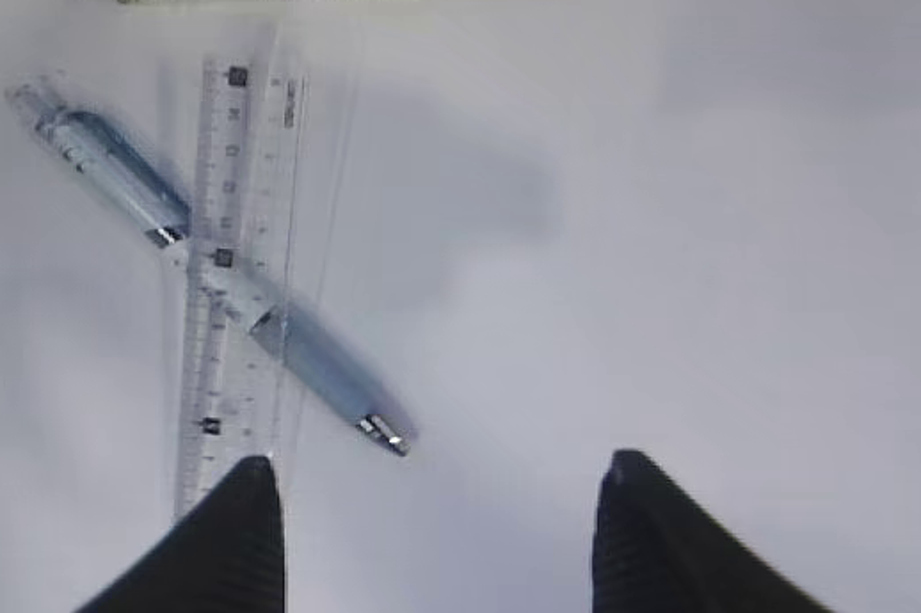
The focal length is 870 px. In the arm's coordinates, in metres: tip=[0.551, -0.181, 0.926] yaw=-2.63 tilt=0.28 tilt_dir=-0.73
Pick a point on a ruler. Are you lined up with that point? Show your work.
Ruler: at (230, 169)
Where the gripper would land: (465, 309)
Offset right in the image ≈ -0.068 m
Offset up in the image ≈ 0.040 m
Image right, in the arm's axes = (cos(yaw), sin(yaw)) = (cos(-2.63), sin(-2.63)) = (-0.872, -0.490)
Image up, in the arm's axes = (-sin(yaw), cos(yaw)) = (0.490, -0.872)
Move = offset right × image right + offset up × image up = -0.068 × (-0.872, -0.490) + 0.040 × (0.490, -0.872) = (0.079, -0.002) m
New position = tip + move = (0.551, -0.181) + (0.079, -0.002) = (0.630, -0.183) m
Distance to move = √(0.079² + (-0.002)²) = 0.079 m
Lined up (within 0.02 m)? 0.079 ≥ 0.02, so no
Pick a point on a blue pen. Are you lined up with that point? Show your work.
Blue pen: at (324, 372)
Where the gripper would land: (465, 309)
Offset right in the image ≈ -0.039 m
Offset up in the image ≈ -0.016 m
Image right, in the arm's axes = (cos(yaw), sin(yaw)) = (cos(-2.63), sin(-2.63)) = (-0.872, -0.490)
Image up, in the arm's axes = (-sin(yaw), cos(yaw)) = (0.490, -0.872)
Move = offset right × image right + offset up × image up = -0.039 × (-0.872, -0.490) + (-0.016) × (0.490, -0.872) = (0.026, 0.033) m
New position = tip + move = (0.551, -0.181) + (0.026, 0.033) = (0.577, -0.148) m
Distance to move = √(0.026² + 0.033²) = 0.042 m
Lined up (within 0.02 m)? 0.042 ≥ 0.02, so no
